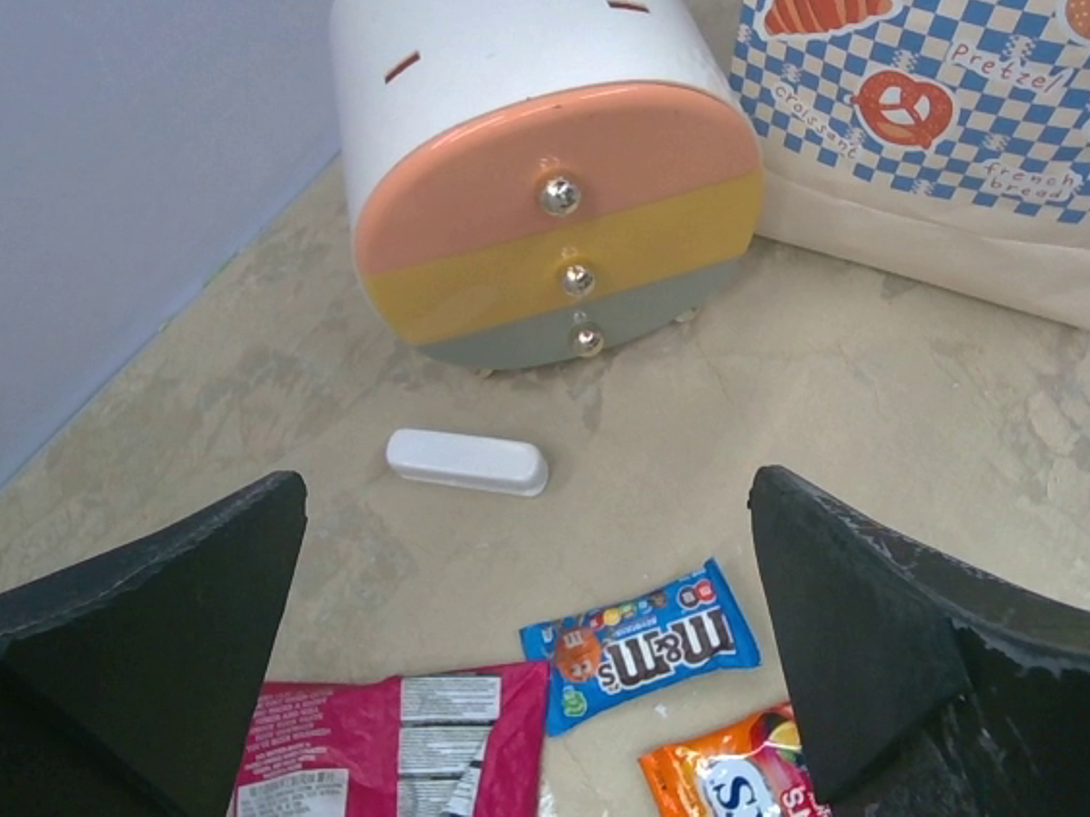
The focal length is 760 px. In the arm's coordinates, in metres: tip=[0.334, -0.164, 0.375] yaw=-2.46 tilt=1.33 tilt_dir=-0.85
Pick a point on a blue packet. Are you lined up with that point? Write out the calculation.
Blue packet: at (624, 651)
Where the gripper would land, going straight down: (624, 668)
Error right in the image: about 0.001 m
Error up in the image: about 0.009 m
Image right, in the arm's axes = (cos(yaw), sin(yaw)) = (cos(-2.46), sin(-2.46)) = (-0.777, -0.630)
Image up, in the arm's axes = (-sin(yaw), cos(yaw)) = (0.630, -0.777)
Move = error right * image right + error up * image up = 0.001 * (-0.777, -0.630) + 0.009 * (0.630, -0.777) = (0.005, -0.008) m
Goal = tip + move = (0.334, -0.164) + (0.005, -0.008) = (0.339, -0.172) m
Length of the move = sqrt(0.005^2 + (-0.008)^2) = 0.009 m
Lined up (within 0.02 m)? 0.009 < 0.02, so yes
